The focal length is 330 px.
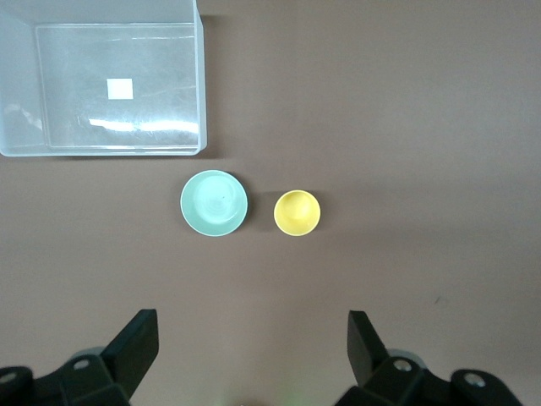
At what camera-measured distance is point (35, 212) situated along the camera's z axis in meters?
0.626

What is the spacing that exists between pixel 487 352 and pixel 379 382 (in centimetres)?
75.2

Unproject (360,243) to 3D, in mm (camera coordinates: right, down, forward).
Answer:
(170, 71, 637)

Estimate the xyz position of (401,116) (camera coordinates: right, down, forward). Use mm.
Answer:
(235, -166, 600)

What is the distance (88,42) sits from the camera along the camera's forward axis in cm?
58.0

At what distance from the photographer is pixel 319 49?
22.91 inches

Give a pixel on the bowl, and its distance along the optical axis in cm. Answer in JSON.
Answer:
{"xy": [215, 203], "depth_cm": 62.6}

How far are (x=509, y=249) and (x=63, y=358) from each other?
93.0 cm

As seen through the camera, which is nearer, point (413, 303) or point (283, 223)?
point (283, 223)

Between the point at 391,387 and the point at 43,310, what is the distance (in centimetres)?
77.0

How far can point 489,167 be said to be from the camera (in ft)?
2.016

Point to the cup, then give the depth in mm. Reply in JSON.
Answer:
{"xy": [297, 212], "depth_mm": 613}

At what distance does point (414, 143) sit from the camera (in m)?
0.607

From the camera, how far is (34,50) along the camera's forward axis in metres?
0.578

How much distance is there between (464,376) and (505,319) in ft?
2.374

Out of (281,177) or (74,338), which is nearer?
(281,177)

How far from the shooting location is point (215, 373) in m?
0.680

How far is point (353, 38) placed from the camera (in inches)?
22.79

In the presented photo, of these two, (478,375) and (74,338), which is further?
(74,338)

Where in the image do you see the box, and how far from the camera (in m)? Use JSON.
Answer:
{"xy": [17, 85], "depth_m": 0.552}
